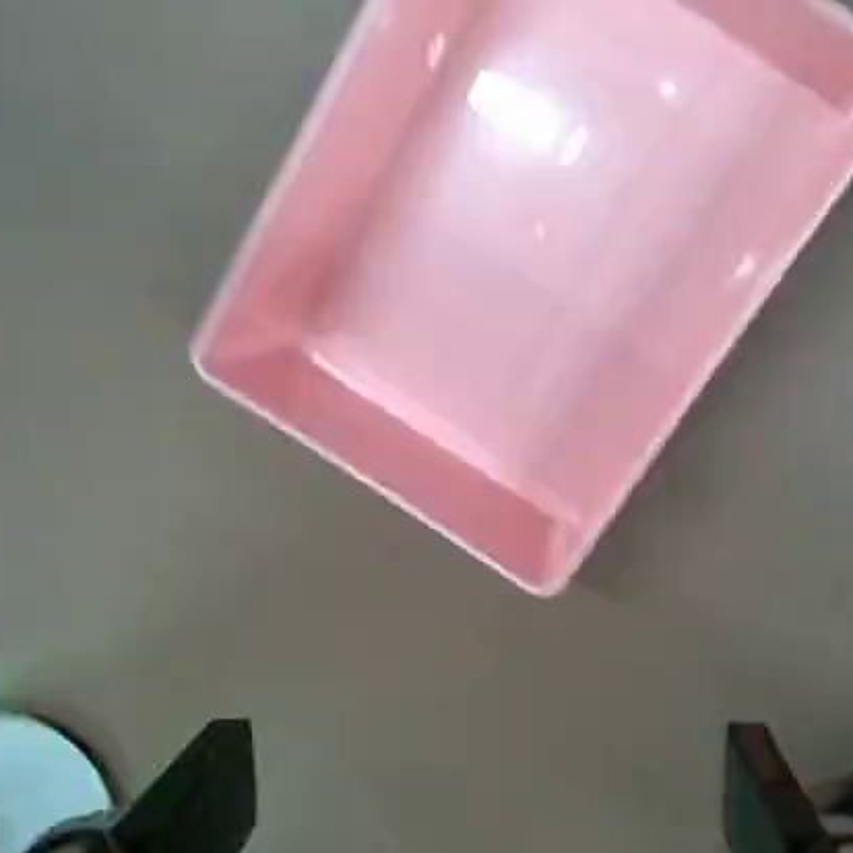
[request] left/right + up/down from the gripper axis to the pink box near [544, 257]
[reply] Shift it 0.7 centimetres right and 14.0 centimetres up.
[request] Compute the distance along the gripper's forward axis from the finger tips to the pink box near [544, 257].
[reply] About 36.0 centimetres along the axis.
